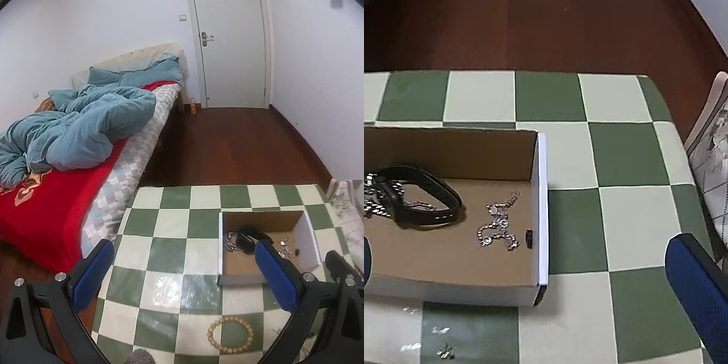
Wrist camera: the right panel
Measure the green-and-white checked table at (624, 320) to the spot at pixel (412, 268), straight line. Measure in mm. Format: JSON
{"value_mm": 179}

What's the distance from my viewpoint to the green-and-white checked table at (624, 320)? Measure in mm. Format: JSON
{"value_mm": 274}

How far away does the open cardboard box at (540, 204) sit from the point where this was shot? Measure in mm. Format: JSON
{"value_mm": 240}

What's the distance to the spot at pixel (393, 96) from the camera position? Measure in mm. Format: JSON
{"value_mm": 369}

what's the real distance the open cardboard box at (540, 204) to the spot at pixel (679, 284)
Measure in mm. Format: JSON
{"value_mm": 144}

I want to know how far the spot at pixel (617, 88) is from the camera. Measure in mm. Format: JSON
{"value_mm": 407}

